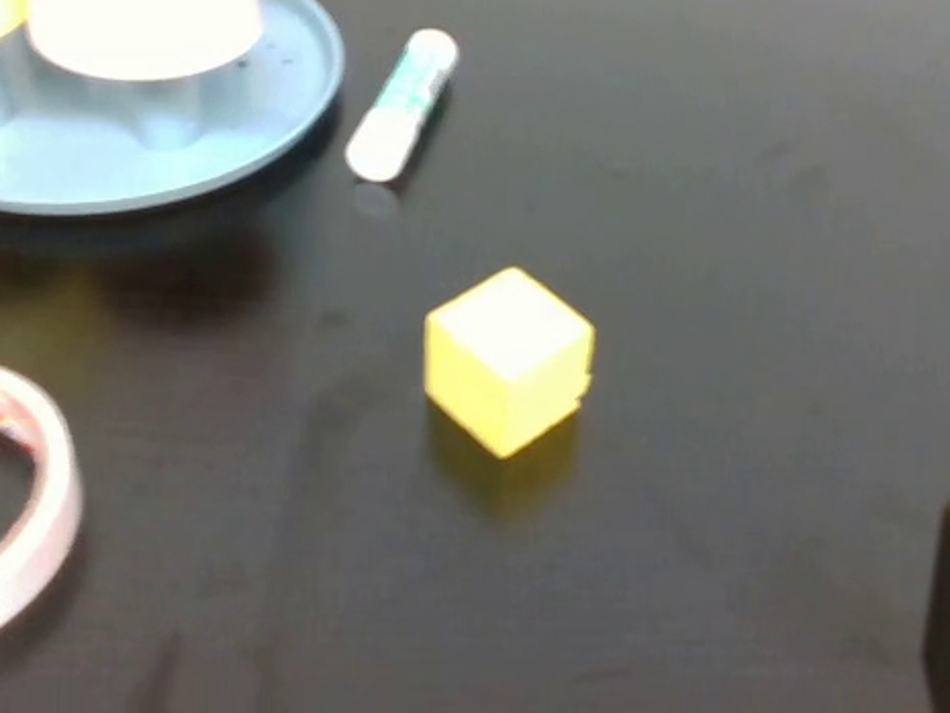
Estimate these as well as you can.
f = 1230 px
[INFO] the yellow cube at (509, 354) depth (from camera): 37 cm.
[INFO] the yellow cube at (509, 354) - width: 5 cm.
